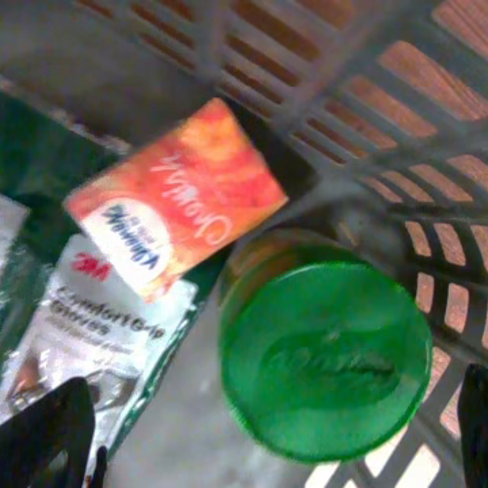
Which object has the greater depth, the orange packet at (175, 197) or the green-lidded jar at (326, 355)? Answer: The orange packet
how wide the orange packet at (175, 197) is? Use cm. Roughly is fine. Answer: Approx. 4 cm
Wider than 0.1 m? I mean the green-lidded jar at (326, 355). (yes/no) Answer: No
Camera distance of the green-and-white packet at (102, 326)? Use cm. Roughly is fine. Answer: Approx. 17 cm
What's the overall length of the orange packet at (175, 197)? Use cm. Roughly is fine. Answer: Approx. 6 cm
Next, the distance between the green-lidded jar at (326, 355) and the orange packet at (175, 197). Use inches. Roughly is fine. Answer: Approx. 3 in
